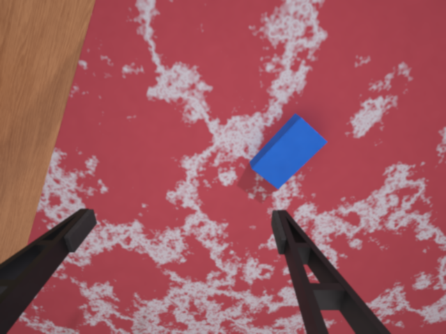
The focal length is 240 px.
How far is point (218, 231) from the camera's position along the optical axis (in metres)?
0.336

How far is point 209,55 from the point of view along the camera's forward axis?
247 mm

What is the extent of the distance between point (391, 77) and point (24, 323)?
2.093 ft

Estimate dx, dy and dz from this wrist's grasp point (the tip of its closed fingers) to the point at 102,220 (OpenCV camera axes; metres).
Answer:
(-0.143, 0.049, 0.214)

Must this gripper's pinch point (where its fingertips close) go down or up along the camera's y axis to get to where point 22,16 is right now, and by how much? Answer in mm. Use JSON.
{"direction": "up", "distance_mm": 659}

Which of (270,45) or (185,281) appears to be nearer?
(270,45)

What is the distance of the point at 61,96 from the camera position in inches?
46.03

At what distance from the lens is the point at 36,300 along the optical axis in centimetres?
38.6

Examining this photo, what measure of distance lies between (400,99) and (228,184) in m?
0.213

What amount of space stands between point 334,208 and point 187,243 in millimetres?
205

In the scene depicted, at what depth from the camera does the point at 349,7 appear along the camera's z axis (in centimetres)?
23.2

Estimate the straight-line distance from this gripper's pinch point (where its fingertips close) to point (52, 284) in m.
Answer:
0.387

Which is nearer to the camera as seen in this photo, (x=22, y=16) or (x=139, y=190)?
(x=139, y=190)

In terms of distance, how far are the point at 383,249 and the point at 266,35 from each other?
33.1cm

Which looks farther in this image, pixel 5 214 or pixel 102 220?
pixel 5 214

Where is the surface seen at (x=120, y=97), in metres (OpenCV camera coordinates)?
(-0.111, -0.075, 0.263)

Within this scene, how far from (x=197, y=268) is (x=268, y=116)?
24.4 centimetres

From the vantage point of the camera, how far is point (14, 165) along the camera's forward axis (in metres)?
1.307

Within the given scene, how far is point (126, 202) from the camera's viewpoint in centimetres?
31.6

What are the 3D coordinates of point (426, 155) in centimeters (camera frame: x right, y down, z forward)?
(24.5, -1.5, 29.4)

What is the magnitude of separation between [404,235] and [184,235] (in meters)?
0.308

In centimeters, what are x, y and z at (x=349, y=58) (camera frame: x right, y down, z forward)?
(12.9, -11.1, 25.0)

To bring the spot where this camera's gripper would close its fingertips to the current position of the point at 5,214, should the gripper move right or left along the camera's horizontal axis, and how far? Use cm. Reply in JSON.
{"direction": "left", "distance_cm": 125.2}

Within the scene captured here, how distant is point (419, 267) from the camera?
367 millimetres

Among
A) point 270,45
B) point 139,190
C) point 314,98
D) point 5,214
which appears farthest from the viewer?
point 5,214

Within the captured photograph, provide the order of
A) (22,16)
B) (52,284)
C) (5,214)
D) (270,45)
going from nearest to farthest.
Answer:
(270,45)
(52,284)
(22,16)
(5,214)

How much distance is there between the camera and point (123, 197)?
312mm
